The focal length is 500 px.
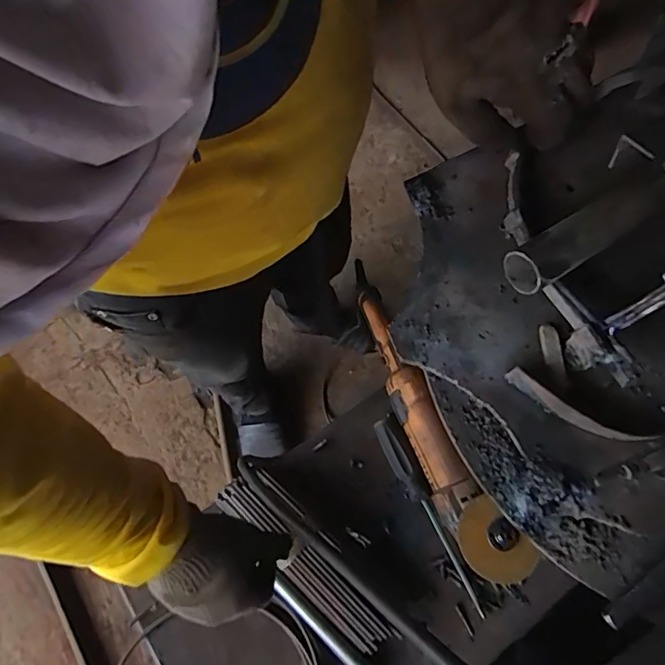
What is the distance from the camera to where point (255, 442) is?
111.6 cm

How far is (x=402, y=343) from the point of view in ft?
1.15

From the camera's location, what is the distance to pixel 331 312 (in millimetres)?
1255

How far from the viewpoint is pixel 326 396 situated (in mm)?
1205

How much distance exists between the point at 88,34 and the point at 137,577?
1.208ft

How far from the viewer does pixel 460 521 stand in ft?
1.75

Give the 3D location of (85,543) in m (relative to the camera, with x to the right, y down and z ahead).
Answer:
(-0.170, 0.145, 0.346)

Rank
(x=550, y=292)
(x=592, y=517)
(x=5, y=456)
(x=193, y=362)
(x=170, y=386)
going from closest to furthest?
(x=5, y=456), (x=592, y=517), (x=550, y=292), (x=193, y=362), (x=170, y=386)

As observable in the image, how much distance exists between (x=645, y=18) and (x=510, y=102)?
4.380ft

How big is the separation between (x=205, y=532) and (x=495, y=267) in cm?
33.3

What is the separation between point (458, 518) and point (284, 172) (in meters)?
0.43

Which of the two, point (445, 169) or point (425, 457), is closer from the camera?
point (445, 169)

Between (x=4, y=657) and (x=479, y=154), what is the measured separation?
4.081 feet

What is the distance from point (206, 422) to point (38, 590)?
463 mm

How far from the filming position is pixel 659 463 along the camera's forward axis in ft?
1.09

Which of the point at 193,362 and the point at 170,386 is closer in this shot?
the point at 193,362

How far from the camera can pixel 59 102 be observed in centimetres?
17.5

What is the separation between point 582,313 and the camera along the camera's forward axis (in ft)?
1.12

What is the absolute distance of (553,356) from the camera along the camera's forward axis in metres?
0.35

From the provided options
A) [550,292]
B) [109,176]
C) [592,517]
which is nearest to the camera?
[109,176]

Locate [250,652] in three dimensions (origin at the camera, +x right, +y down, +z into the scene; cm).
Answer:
(-8.9, 34.8, 54.7)

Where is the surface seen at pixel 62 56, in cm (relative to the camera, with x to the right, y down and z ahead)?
(-8.9, -9.1, 16.5)

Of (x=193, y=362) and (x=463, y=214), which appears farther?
(x=193, y=362)
